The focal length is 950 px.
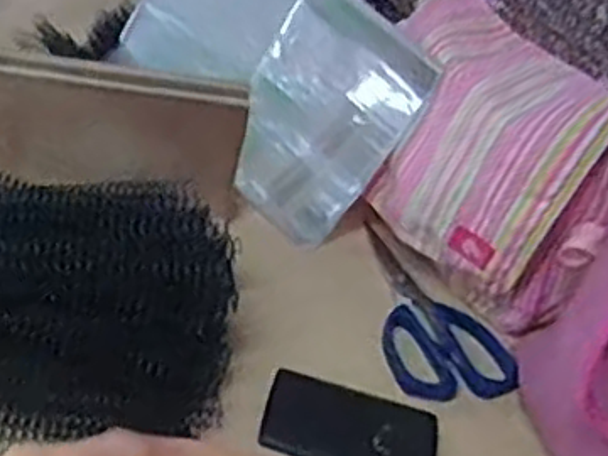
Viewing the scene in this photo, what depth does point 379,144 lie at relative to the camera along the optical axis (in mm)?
724

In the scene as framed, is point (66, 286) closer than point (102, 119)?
Yes

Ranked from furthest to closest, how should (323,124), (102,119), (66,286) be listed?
(323,124) > (102,119) > (66,286)

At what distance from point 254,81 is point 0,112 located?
220 mm

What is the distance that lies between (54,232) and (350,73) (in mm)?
282

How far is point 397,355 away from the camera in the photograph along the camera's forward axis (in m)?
0.667

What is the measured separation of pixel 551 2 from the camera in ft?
2.504

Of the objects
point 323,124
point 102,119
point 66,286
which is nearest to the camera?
point 66,286

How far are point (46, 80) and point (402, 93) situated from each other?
10.04 inches

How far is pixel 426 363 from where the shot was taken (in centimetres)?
66.8

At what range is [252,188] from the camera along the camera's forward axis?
0.774 meters

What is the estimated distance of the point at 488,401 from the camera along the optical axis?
0.658 meters

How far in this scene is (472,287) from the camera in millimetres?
717

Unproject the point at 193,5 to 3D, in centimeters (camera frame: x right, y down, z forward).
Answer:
(-9.6, -19.0, 81.4)

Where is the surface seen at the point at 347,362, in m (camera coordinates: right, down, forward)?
(0.026, 0.090, 0.650)

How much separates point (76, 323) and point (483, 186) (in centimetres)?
28.8

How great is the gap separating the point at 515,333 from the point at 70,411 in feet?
1.083

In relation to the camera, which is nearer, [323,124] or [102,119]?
[102,119]

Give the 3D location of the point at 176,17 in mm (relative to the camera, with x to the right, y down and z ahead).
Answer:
(-112, -182, 820)

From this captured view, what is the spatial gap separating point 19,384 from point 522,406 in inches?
12.90

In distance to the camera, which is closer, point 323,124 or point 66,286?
point 66,286

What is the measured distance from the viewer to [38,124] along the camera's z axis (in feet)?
2.145

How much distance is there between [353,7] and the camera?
0.738 meters
